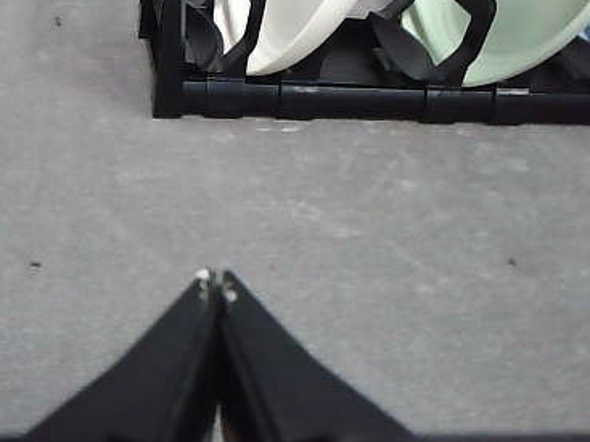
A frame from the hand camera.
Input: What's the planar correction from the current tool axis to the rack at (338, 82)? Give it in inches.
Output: 2.9 inches to the right; 1.7 inches down.
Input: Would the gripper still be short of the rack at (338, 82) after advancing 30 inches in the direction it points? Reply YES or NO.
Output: NO.
